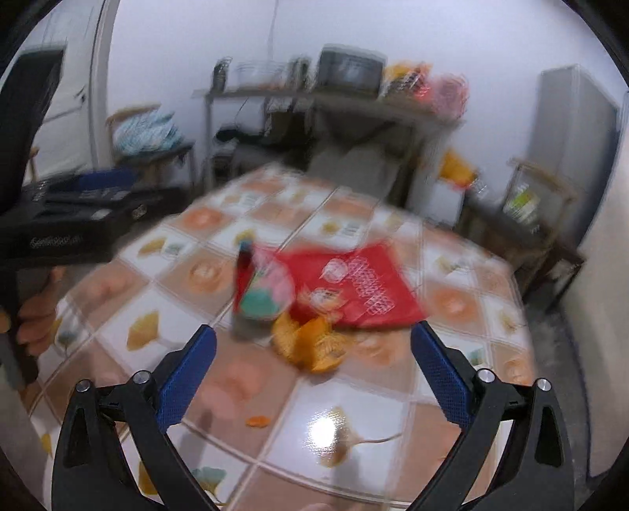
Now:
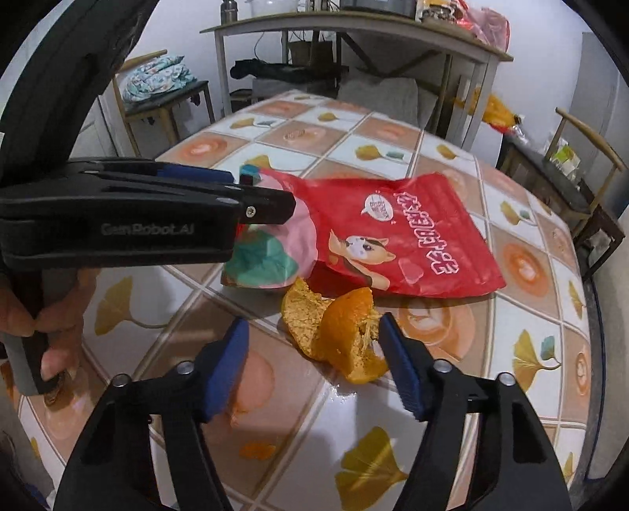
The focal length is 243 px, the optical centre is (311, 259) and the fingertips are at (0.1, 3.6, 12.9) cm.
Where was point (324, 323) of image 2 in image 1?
[298, 336]
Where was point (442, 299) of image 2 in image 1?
[378, 328]
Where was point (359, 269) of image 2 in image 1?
[320, 310]
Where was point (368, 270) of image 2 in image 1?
[326, 310]
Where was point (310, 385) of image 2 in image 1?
[291, 379]
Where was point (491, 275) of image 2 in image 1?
[414, 312]
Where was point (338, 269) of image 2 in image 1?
[306, 308]
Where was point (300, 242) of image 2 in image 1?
[281, 293]
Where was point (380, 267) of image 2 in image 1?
[335, 309]
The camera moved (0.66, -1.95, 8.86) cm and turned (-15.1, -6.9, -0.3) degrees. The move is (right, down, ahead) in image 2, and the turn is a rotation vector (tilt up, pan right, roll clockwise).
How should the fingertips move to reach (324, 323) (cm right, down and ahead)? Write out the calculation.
Same point in image 1: (298, 336)
Lens distortion: small
Corrected for the turn = (298, 336) rotated by (15.1, 6.9, 0.3) degrees = (327, 270)
Parallax in y = 270 - 323 = -53 px
Pixels from centre = 270 - 259 = 11 px
Depth = (focal length · move down - pixels from centre · move ahead) / parallax = (243 · (-1.95) - 11 · 8.86) / (-53) = (-473.85 - 97.46) / (-53) = -571.31 / (-53) = 10.8 cm
Right of the camera = (x - centre x) · depth / focal length = (324 - 311) · 10.8 / 243 = 0.6 cm
Down from the camera = (y - centre y) · depth / focal length = (323 - 259) · 10.8 / 243 = 2.8 cm
Offset = (right, down, depth) - fingertips = (0.6, 2.8, 10.8) - (0.1, 3.6, 12.9) = (0.5, -0.8, -2.1) cm
Is that point where the fingertips would close? maybe
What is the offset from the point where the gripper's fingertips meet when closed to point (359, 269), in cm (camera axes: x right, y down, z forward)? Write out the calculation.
Same point in image 1: (320, 310)
Lens distortion: too large to triangulate
Estimated depth ≈ 15.3 cm
Right of the camera = (x - centre x) · depth / focal length = (359 - 311) · 15.3 / 243 = 3.0 cm
Down from the camera = (y - centre y) · depth / focal length = (269 - 259) · 15.3 / 243 = 0.6 cm
Offset = (right, down, depth) - fingertips = (3.0, 0.6, 15.3) - (0.1, 3.6, 12.9) = (2.9, -3.0, 2.4) cm
Is that point where the fingertips would close? no
